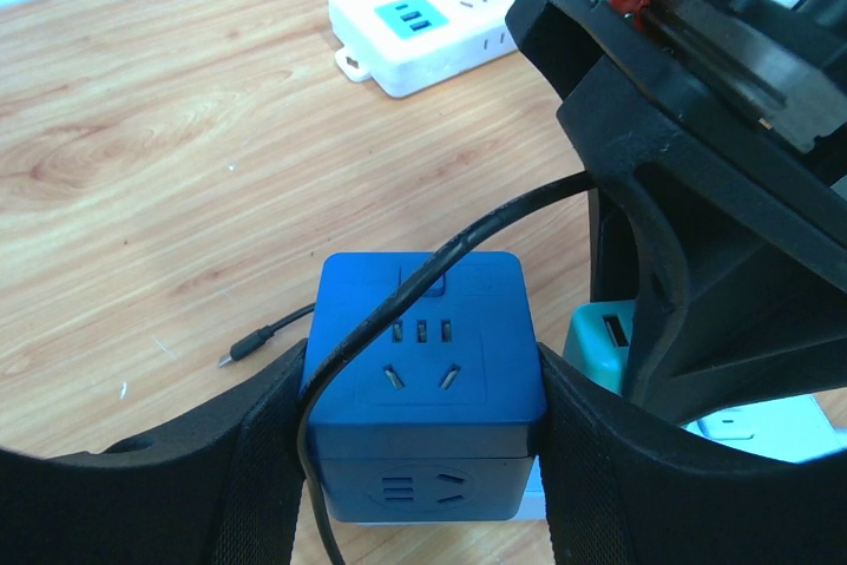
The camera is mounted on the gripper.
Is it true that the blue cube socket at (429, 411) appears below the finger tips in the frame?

Yes.

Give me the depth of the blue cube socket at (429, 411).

115 mm.

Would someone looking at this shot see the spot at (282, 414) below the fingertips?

Yes.

